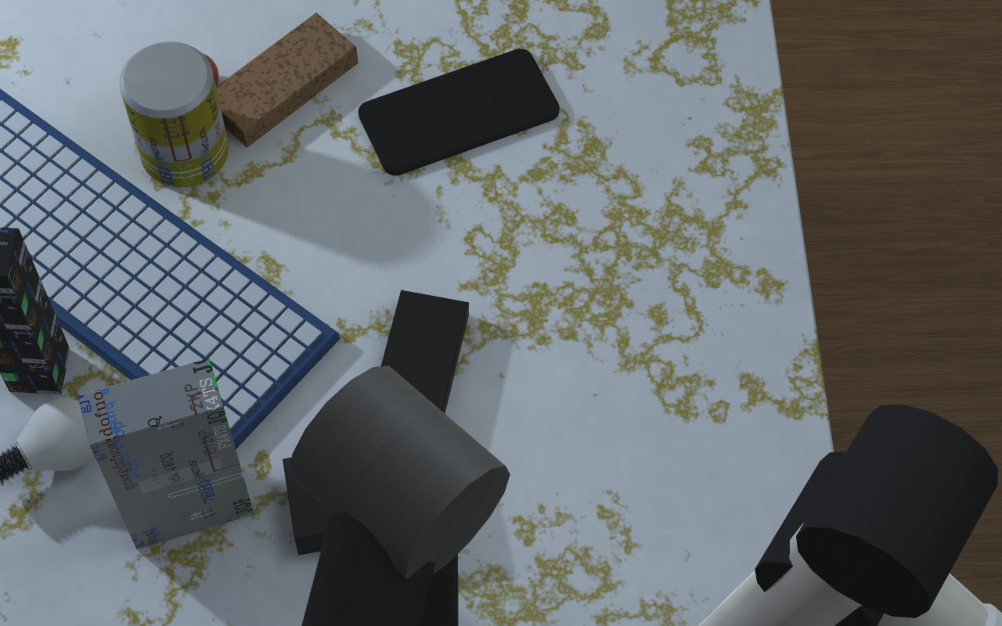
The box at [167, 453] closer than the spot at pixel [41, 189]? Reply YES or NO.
YES

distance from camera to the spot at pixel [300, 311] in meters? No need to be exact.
The spot at pixel [300, 311] sits about 1.5 meters away.

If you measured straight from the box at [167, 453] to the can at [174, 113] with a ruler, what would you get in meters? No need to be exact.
0.3 meters

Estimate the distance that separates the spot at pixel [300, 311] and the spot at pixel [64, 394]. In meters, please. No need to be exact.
Somewhere around 0.2 meters.

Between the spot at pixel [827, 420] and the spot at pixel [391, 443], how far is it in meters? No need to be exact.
The distance is about 0.7 meters.

